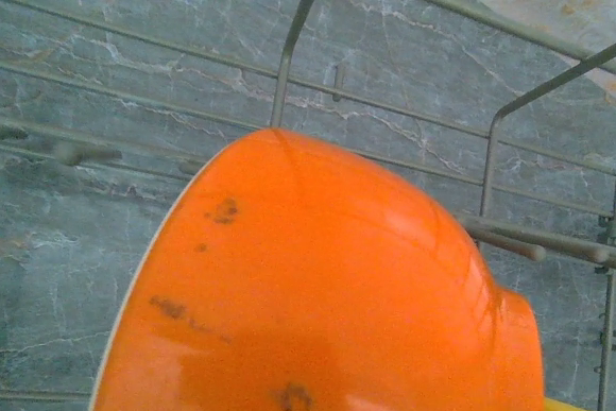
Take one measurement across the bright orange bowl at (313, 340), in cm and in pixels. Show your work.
Real size ≈ 6.7 cm
Opposite edges: (118, 319), (534, 319)
Size in pixels = 534 − 118 = 416 px
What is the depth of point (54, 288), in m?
0.181
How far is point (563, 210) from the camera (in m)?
0.275
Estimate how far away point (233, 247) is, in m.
0.060
